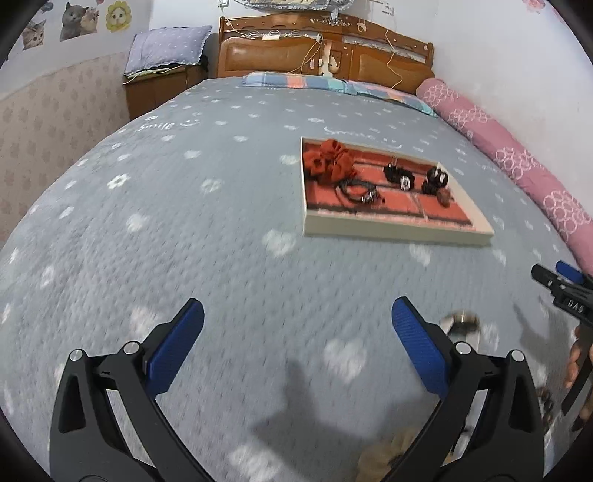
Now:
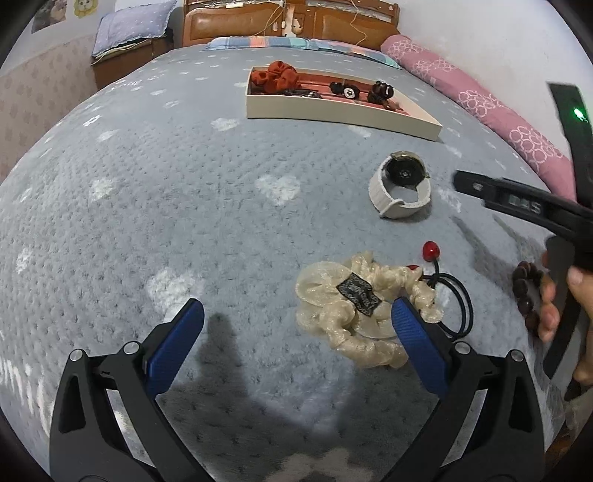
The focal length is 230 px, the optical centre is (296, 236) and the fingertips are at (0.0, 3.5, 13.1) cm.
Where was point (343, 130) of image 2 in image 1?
[404, 256]
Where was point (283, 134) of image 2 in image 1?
[345, 268]
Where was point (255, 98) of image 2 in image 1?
[317, 217]
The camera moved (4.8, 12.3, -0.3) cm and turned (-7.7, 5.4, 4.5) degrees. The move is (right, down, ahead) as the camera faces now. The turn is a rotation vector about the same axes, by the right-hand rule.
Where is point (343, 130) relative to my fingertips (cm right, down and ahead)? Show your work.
Same point in image 1: (404, 256)
Lens distortion: too large to triangulate
Depth by eye ≈ 28.6 cm
Right of the camera ≈ 6.4 cm
Down from the camera ≈ -14.5 cm
From the fingertips = (right, down, depth) - fingertips = (6.4, -14.5, 28.6) - (0.0, 3.5, 13.1) = (6.4, -18.0, 15.5) cm
Between the fingers? no
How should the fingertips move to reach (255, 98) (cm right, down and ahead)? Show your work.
Same point in image 1: (317, 217)
Lens distortion: too large to triangulate
Depth by eye ≈ 25.9 cm
Right of the camera ≈ -5.4 cm
Down from the camera ≈ -18.1 cm
From the fingertips = (right, down, depth) - fingertips = (-5.4, -18.1, 25.9) - (0.0, 3.5, 13.1) = (-5.4, -21.6, 12.8) cm
Between the fingers? no
